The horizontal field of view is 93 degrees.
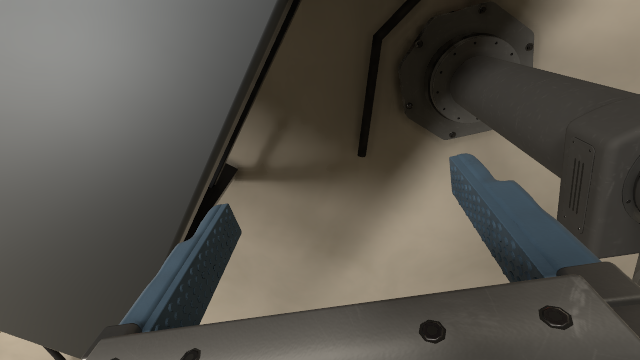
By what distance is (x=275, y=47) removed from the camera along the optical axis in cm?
92.4

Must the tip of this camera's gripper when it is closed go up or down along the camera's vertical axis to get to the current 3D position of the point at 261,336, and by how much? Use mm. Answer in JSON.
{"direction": "down", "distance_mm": 25}

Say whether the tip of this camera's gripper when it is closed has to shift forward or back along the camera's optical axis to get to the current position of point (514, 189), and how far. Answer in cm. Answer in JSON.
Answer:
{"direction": "back", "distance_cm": 4.9}

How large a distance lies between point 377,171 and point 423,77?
42.9 cm

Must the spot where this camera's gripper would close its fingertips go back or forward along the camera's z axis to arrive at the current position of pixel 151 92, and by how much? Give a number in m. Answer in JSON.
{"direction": "forward", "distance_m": 0.217}

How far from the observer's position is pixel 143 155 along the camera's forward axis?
0.412m

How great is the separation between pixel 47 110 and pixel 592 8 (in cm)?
148.7

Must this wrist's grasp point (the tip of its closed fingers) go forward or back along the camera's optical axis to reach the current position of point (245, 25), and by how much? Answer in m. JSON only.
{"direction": "forward", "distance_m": 0.176}

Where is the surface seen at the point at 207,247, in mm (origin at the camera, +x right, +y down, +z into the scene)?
(-49, 29, 133)

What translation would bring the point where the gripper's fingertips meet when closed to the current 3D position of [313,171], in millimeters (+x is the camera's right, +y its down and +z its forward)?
(-37, -47, 1206)

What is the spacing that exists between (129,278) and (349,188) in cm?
99.0

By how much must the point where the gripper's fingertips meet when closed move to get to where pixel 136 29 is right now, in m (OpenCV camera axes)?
(-0.213, -0.177, 0.184)

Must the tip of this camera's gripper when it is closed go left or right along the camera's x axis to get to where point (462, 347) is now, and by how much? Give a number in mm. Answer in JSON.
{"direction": "right", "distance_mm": 16}

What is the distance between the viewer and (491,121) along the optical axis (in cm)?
75.7

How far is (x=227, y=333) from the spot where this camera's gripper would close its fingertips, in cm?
9.4

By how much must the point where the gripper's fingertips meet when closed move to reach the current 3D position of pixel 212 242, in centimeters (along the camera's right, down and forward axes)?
(-5.7, 1.9, -1.7)

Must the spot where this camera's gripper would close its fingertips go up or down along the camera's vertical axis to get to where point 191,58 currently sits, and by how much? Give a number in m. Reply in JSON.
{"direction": "up", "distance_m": 0.149}

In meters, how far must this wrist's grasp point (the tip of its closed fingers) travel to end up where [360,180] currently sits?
1.226

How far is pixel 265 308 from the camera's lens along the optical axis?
5.922ft

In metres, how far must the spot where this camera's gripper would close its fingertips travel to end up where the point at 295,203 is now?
1.301
